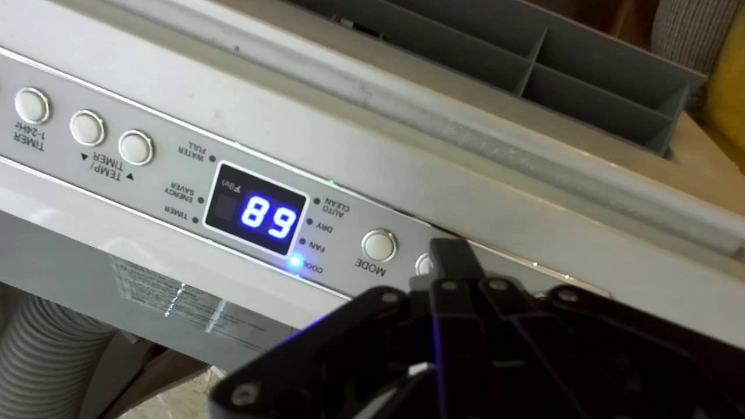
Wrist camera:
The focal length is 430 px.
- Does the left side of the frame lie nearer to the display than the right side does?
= yes
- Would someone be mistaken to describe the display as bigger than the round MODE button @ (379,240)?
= no
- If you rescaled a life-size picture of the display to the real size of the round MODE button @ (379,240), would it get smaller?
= yes
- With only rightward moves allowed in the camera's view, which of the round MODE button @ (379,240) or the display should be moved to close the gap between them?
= the display
